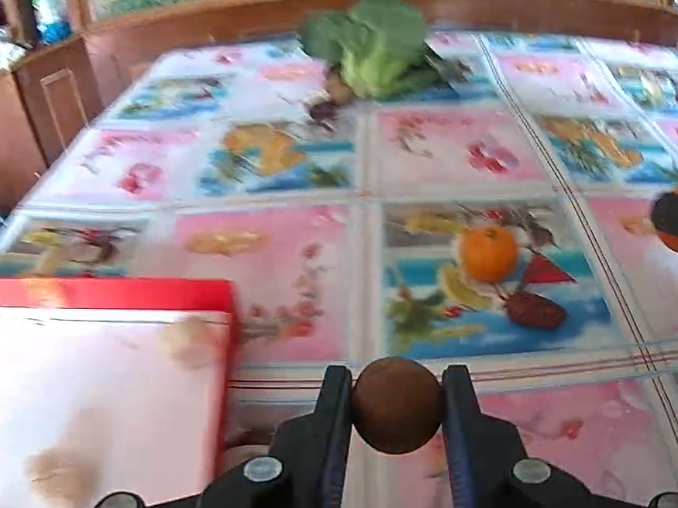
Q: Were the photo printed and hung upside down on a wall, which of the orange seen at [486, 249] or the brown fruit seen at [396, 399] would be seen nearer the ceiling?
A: the brown fruit
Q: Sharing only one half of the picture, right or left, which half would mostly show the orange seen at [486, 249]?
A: right
